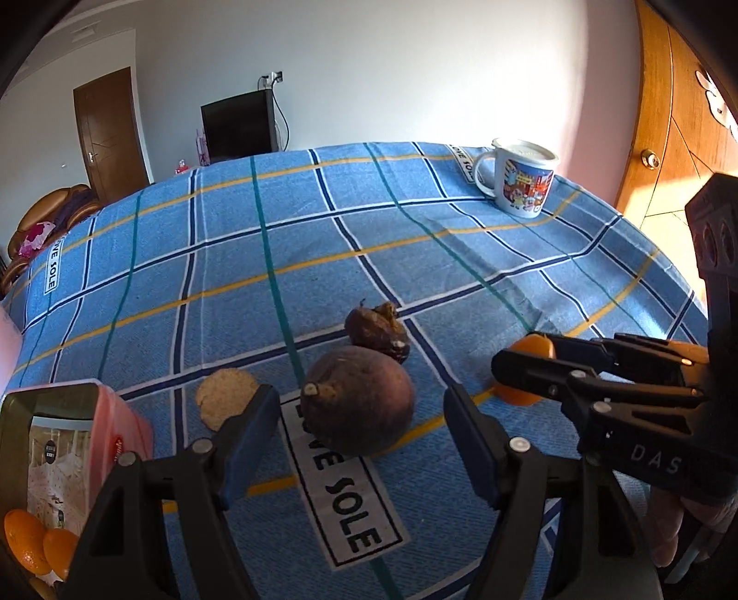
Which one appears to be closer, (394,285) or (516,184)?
(394,285)

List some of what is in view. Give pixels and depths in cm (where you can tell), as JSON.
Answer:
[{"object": "pink tin", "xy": [118, 427]}, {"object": "smaller brown fruit", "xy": [376, 330], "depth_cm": 13.9}, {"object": "pale round lid", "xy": [226, 399], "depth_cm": 11.2}]

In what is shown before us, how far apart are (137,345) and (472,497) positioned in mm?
235

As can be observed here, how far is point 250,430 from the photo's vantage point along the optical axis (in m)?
0.083

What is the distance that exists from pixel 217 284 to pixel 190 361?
8.0cm

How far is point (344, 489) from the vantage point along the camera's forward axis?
11.1cm

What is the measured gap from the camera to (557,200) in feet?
1.063

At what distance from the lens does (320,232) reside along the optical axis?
10.50 inches

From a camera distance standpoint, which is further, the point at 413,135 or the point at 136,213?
the point at 413,135

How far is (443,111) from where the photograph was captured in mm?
868

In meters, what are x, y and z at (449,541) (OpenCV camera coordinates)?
(0.039, 0.099, 0.090)

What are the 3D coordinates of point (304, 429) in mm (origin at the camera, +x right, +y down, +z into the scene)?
(-28, 56, 131)

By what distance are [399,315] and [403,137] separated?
3.788 ft

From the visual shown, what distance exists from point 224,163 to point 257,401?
0.322 metres

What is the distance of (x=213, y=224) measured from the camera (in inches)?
10.13

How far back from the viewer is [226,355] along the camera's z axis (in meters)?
0.161

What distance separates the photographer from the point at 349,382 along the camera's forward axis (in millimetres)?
103

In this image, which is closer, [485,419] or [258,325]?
[485,419]
